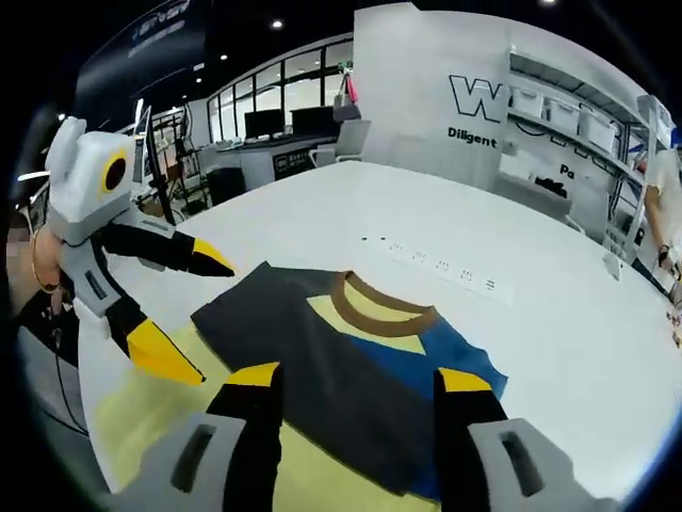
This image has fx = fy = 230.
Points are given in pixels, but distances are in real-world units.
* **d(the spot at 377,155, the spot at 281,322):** 258.2 cm
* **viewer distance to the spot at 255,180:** 203.9 cm
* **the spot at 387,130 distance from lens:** 218.7 cm
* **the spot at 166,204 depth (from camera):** 57.7 cm
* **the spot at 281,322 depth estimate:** 24.4 cm
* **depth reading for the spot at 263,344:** 21.9 cm
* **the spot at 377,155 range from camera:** 239.6 cm
